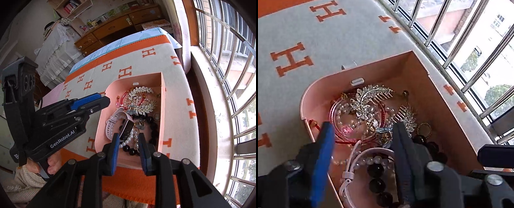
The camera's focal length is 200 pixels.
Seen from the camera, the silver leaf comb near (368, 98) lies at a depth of 8.2 inches.
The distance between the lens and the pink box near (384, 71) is 8.7 inches.
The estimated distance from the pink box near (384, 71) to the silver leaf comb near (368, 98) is 1.4 inches.
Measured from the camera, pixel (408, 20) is 32.6 inches away.
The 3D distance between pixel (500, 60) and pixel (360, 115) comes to 20.2 inches.
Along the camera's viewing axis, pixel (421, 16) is 29.8 inches out.
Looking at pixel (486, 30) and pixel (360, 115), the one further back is pixel (486, 30).
